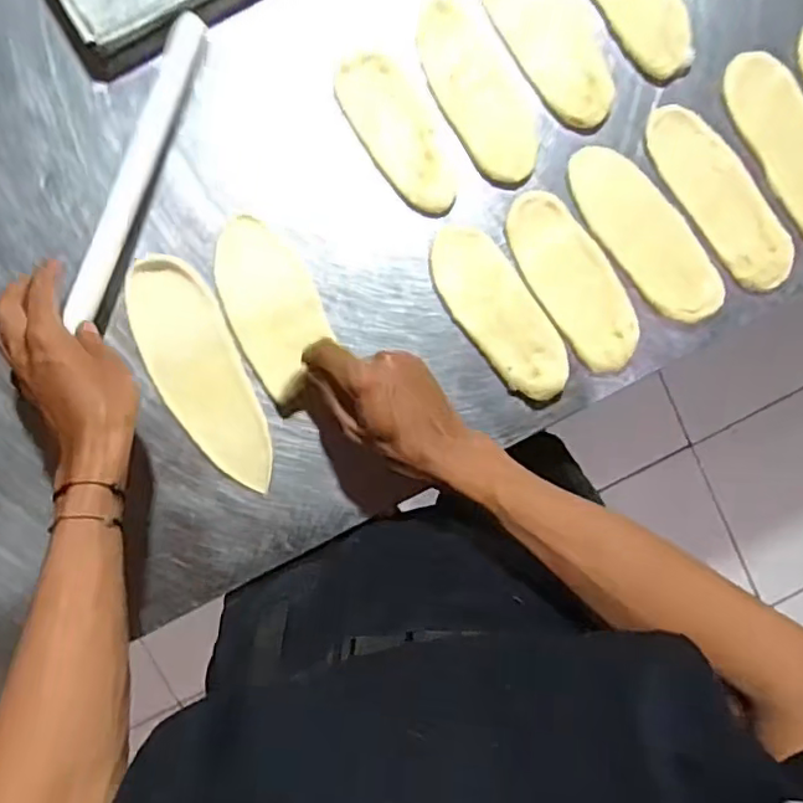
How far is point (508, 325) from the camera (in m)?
0.59
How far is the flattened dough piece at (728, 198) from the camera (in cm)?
58.1
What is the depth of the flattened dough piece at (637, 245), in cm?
57.7
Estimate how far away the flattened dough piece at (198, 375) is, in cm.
58.7
